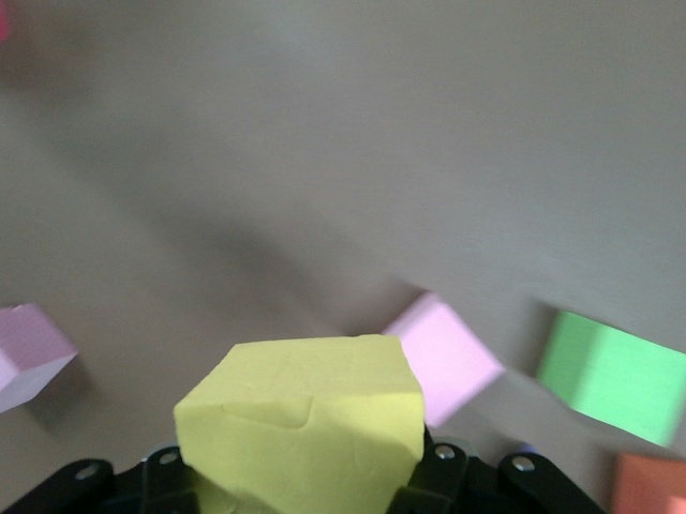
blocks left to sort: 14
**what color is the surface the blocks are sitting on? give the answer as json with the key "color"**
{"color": "gray"}

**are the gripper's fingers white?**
no, they're black

**Could you estimate how far the yellow block at (306, 422) is from the camera?**
about 102 mm

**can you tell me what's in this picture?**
a black gripper has a yellow block between its fingers, with pink, green and orange blocks scattered on a gray surface.

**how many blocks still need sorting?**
14 blocks

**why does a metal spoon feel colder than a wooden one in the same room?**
metal conducts heat away from your hand faster than wood does.

